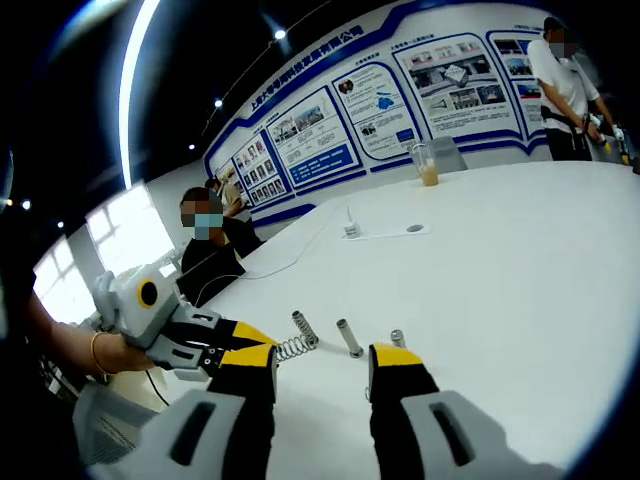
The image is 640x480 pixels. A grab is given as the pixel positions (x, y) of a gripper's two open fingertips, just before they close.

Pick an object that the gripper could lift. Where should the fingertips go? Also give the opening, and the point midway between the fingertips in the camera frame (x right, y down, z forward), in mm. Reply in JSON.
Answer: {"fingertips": [[329, 338], [373, 341]], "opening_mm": 57, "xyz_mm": [31, 107, 224]}

